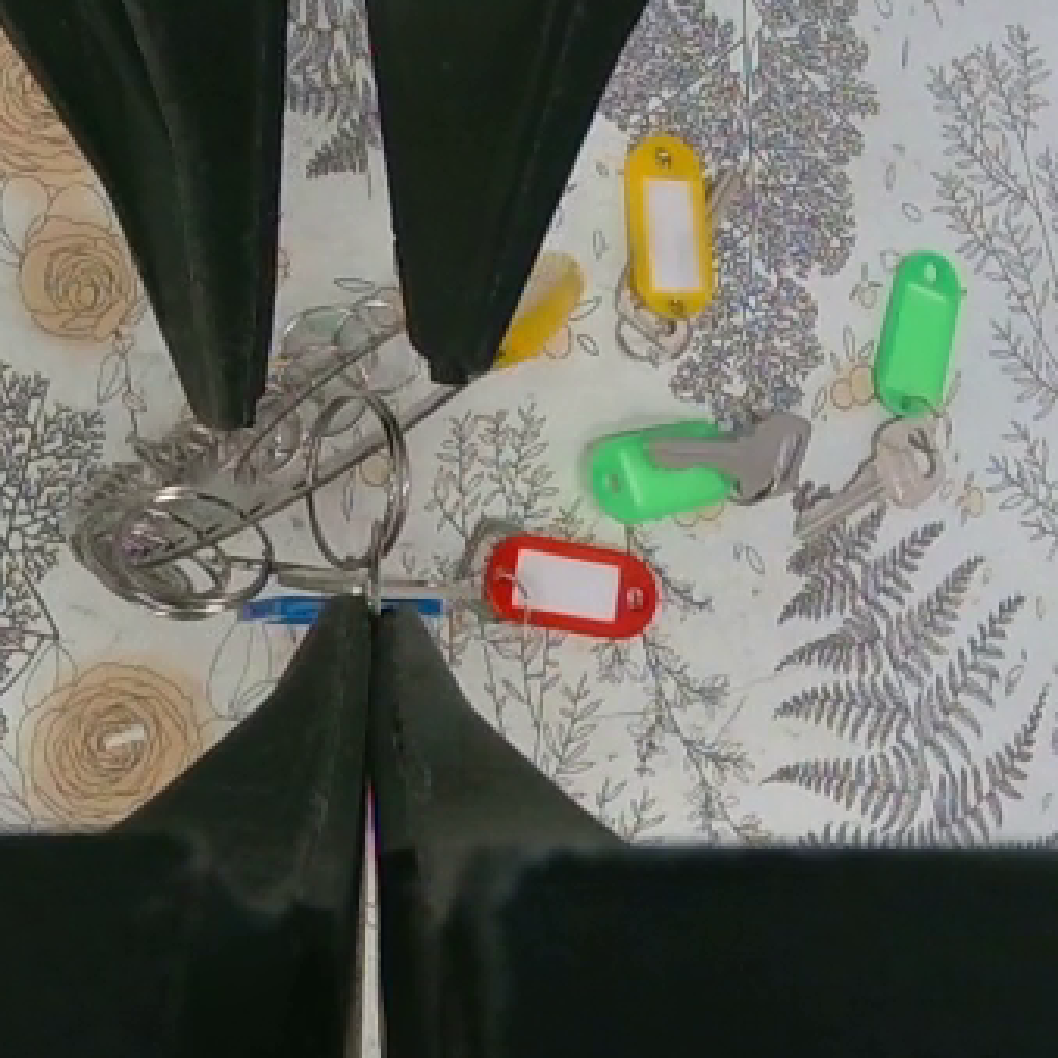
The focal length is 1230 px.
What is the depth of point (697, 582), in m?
0.32
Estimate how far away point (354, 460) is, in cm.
29.2
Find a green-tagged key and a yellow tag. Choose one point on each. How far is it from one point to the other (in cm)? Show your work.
Green-tagged key: at (919, 329), depth ≈ 34.1 cm
Yellow tag: at (669, 235), depth ≈ 31.3 cm
Offset across the image ≈ 8.0 cm
Depth offset = 34.1 − 31.3 = 2.8 cm
Distance = √(offset across the image² + depth offset²) = √(8.0² + 2.8²) = 8.5 cm
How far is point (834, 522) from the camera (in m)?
0.34
